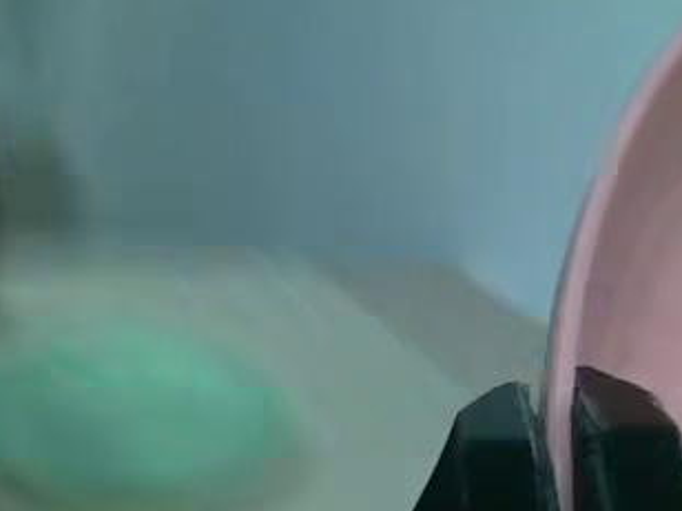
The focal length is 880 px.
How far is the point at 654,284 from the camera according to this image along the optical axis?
0.12m

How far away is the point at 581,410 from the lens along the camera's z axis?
0.08m

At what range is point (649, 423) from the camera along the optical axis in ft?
0.24

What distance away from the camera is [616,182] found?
0.10 m

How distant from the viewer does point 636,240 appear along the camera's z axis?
0.11 meters
